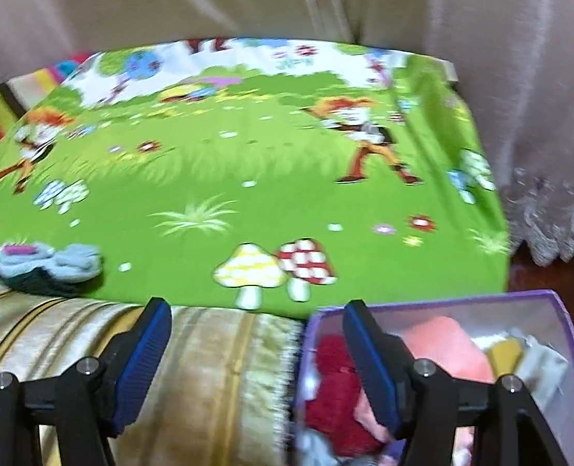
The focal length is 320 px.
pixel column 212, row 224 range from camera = 346 millimetres
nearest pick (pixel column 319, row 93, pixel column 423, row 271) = Pixel column 423, row 271
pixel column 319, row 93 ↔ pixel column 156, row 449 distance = 603 millimetres
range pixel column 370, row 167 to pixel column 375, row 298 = 199 millimetres
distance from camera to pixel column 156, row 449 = 131 millimetres
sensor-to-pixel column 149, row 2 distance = 519 millimetres
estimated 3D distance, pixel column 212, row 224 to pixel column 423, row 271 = 232 millimetres
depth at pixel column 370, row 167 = 420 millimetres
